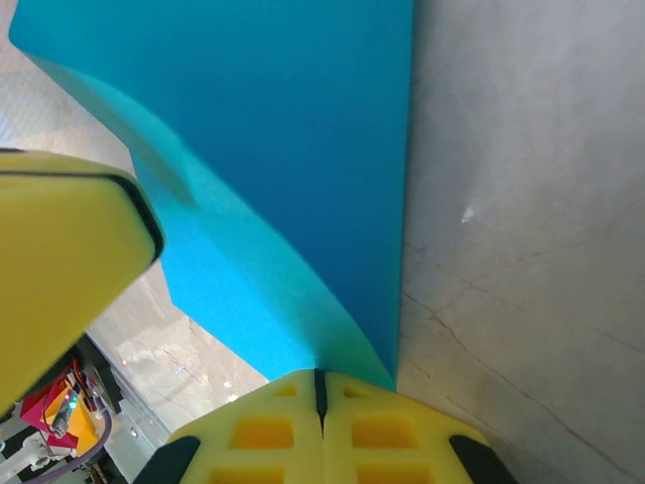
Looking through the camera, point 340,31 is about 4.9 centimeters away.
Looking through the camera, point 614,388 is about 4.8 centimeters away.
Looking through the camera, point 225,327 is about 12.2 centimeters away.
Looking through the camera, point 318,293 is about 7.1 centimeters away.
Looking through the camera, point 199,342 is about 14.7 centimeters away.
